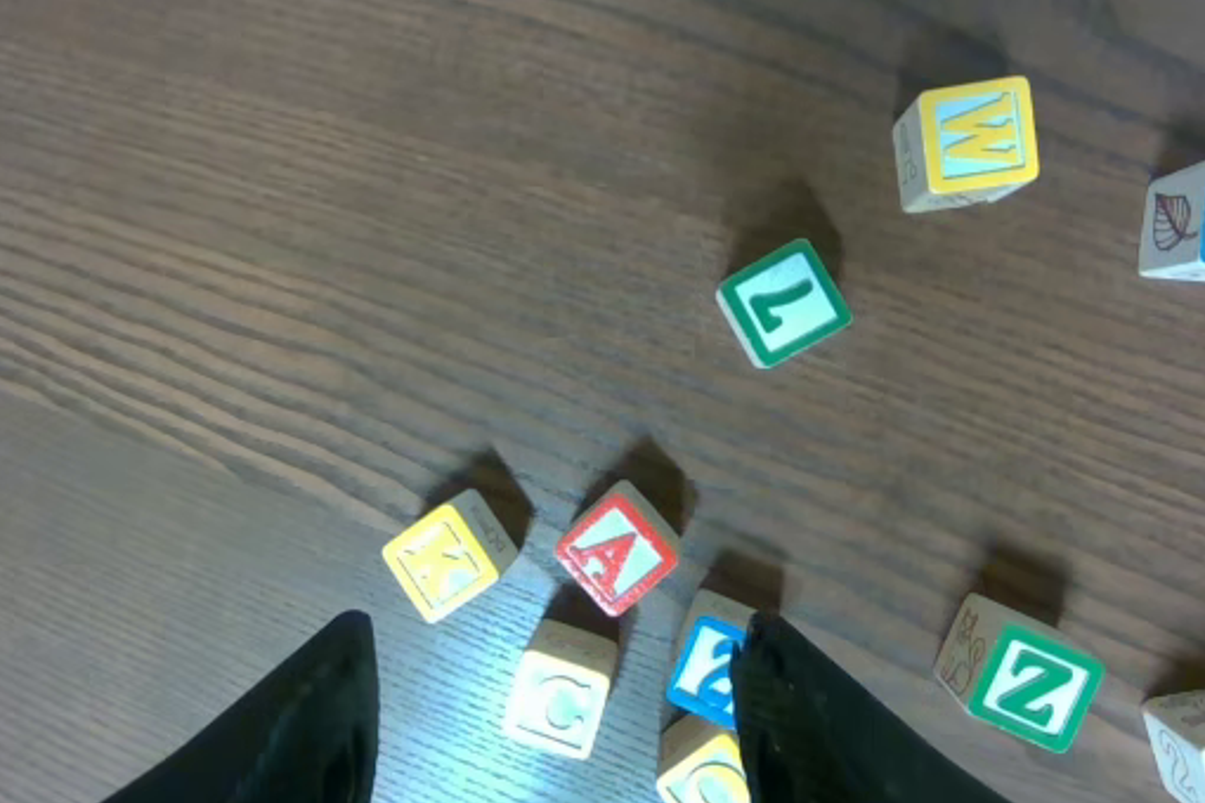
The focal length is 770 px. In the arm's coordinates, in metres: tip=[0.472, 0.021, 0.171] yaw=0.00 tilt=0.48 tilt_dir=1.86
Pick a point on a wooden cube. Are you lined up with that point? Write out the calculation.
Wooden cube: at (561, 683)
Spot straight below the gripper: (616, 496)
Error right in the picture ≈ -0.017 m
Error up in the picture ≈ -0.060 m
Picture right, in the arm's axes = (cos(yaw), sin(yaw)) = (cos(0.00), sin(0.00)) = (1.000, 0.000)
Picture up, in the arm's axes = (-sin(yaw), cos(yaw)) = (0.000, 1.000)
Move = error right × picture right + error up × picture up = -0.017 × (1.000, 0.000) + (-0.060) × (0.000, 1.000) = (-0.017, -0.060) m
Target = tip + move = (0.472, 0.021) + (-0.017, -0.060) = (0.455, -0.039) m
Length of the move = √((-0.017)² + (-0.060)²) = 0.062 m
Lined up (within 0.02 m)? 0.062 ≥ 0.02, so no
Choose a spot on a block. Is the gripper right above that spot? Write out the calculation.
Block: at (1012, 669)
Spot straight below the gripper: (616, 496)
Error right in the picture ≈ 0.115 m
Error up in the picture ≈ -0.047 m
Picture right, in the arm's axes = (cos(yaw), sin(yaw)) = (cos(0.00), sin(0.00)) = (1.000, 0.000)
Picture up, in the arm's axes = (-sin(yaw), cos(yaw)) = (0.000, 1.000)
Move = error right × picture right + error up × picture up = 0.115 × (1.000, 0.000) + (-0.047) × (0.000, 1.000) = (0.115, -0.047) m
Target = tip + move = (0.472, 0.021) + (0.115, -0.047) = (0.587, -0.026) m
Length of the move = √(0.115² + (-0.047)²) = 0.124 m
Lined up (within 0.02 m)? 0.124 ≥ 0.02, so no
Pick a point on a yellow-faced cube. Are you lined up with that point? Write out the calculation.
Yellow-faced cube: at (452, 553)
Spot straight below the gripper: (616, 496)
Error right in the picture ≈ -0.053 m
Error up in the picture ≈ -0.020 m
Picture right, in the arm's axes = (cos(yaw), sin(yaw)) = (cos(0.00), sin(0.00)) = (1.000, 0.000)
Picture up, in the arm's axes = (-sin(yaw), cos(yaw)) = (0.000, 1.000)
Move = error right × picture right + error up × picture up = -0.053 × (1.000, 0.000) + (-0.020) × (0.000, 1.000) = (-0.053, -0.020) m
Target = tip + move = (0.472, 0.021) + (-0.053, -0.020) = (0.419, 0.001) m
Length of the move = √((-0.053)² + (-0.020)²) = 0.057 m
Lined up (within 0.02 m)? 0.057 ≥ 0.02, so no
